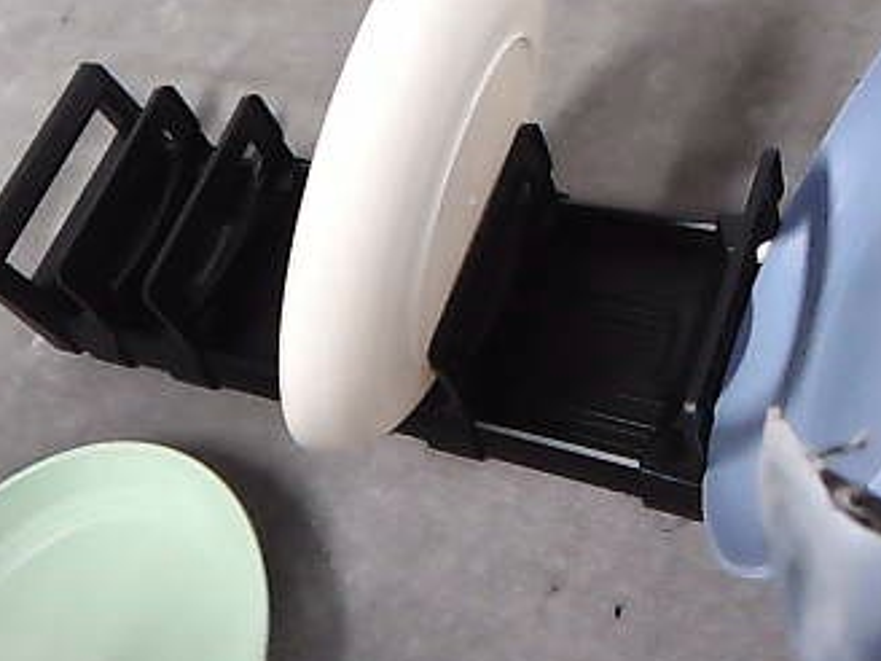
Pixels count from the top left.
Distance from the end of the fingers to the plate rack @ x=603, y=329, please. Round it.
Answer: 37 cm.
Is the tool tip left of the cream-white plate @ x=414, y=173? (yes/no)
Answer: Yes.
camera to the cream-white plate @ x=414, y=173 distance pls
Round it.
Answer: 34 cm.
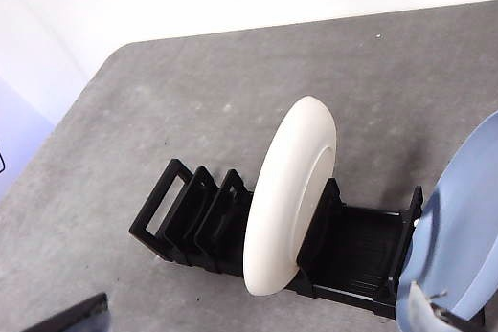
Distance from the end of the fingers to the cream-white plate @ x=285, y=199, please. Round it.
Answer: 21 cm.
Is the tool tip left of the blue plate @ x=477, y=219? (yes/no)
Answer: Yes.
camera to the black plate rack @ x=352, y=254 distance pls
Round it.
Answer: 48 cm.
